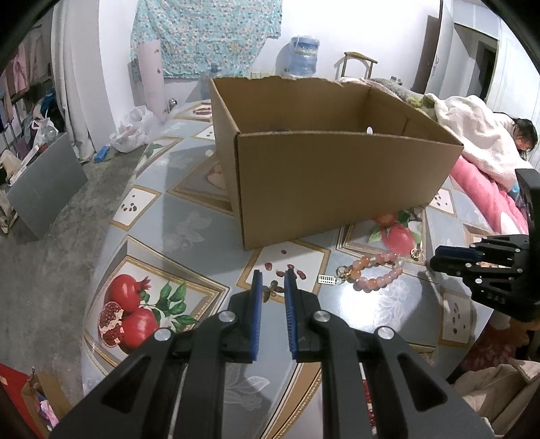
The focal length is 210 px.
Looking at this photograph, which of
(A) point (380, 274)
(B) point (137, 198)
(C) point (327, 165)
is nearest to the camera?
(C) point (327, 165)

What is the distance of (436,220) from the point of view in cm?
23.2

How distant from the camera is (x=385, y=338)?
60 mm

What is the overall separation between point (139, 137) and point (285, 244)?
1495 mm

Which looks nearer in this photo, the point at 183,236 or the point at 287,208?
the point at 287,208

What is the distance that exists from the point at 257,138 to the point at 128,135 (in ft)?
5.017

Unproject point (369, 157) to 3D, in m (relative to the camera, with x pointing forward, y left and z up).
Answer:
(0.138, -0.075, 0.053)

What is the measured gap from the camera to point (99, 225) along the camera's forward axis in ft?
2.486

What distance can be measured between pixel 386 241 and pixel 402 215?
0.059 m

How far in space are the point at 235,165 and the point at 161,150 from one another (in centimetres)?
26.6

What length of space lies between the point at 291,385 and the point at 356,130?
1.404 feet

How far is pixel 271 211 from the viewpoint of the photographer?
0.157 metres

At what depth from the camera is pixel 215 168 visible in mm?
270

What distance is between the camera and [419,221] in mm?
228

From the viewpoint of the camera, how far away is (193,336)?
0.065 meters

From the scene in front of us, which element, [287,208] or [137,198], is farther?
[137,198]

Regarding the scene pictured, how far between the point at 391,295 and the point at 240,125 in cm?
30.9

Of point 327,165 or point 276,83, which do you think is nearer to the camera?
point 327,165

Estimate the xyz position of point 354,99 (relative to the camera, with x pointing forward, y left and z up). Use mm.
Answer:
(310, -156, 238)

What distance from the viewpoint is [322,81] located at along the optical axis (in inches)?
10.80

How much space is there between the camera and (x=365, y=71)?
1580 millimetres

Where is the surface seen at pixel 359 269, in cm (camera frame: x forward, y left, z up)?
(17.5, -8.1, -3.8)

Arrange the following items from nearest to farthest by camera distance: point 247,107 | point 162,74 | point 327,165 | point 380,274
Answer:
point 327,165 < point 380,274 < point 247,107 < point 162,74
